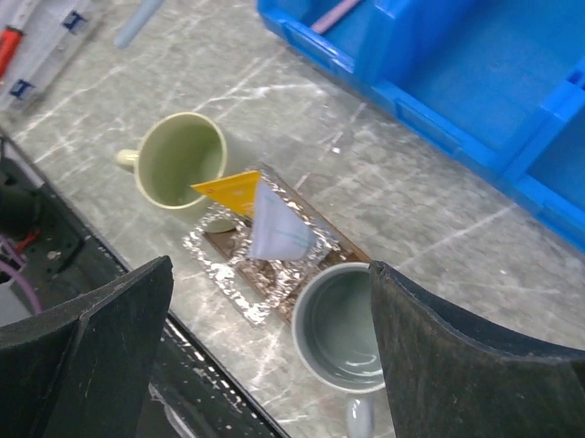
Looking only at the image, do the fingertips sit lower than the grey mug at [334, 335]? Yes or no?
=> no
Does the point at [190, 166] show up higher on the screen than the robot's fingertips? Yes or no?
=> yes
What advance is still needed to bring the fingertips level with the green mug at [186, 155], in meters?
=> about 0.230 meters
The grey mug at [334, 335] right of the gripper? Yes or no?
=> yes
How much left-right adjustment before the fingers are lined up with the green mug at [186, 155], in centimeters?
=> left: 9.6 centimeters
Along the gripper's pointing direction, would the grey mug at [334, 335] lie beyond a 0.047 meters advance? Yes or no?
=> yes
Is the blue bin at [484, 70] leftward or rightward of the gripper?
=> right
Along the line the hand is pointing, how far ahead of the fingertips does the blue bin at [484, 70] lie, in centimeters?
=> about 29.5 centimeters
